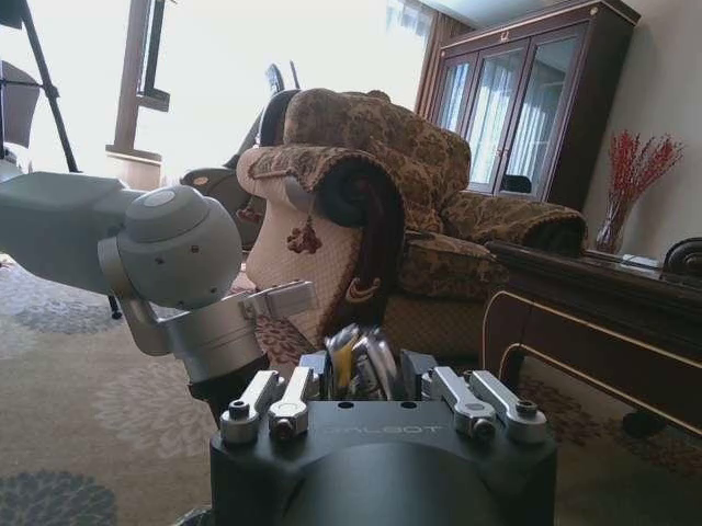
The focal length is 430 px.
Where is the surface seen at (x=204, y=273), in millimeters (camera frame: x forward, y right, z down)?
(318, -105, 6)

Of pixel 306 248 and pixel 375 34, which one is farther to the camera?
pixel 375 34

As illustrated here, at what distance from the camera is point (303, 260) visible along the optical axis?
1.450m

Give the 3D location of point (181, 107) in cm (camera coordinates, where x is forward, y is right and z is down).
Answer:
(314.2, -120.7, -116.3)

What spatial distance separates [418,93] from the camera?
13.078 ft

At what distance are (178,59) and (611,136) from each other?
10.049ft

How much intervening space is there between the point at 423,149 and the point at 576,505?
59.79 inches

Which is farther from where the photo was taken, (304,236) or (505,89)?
(505,89)

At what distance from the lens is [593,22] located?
103.63 inches

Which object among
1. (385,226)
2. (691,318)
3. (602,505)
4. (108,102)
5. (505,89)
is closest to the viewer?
(691,318)

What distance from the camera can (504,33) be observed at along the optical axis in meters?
3.236

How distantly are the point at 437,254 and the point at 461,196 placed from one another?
2.624ft

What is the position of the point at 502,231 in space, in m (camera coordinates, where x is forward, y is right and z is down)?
(1.653, 0.606, -0.131)

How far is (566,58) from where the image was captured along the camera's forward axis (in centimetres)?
280.7

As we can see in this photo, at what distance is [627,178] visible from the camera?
259.4 cm

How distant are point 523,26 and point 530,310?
3.007 meters

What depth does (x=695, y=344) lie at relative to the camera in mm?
619

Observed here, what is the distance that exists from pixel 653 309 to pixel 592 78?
105.35 inches

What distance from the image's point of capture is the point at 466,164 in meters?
2.130

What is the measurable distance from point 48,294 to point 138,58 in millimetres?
2166

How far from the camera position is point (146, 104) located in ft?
9.969

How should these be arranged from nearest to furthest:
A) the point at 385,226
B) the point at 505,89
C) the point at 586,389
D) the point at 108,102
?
the point at 385,226 → the point at 586,389 → the point at 108,102 → the point at 505,89

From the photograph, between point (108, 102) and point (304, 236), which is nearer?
point (304, 236)
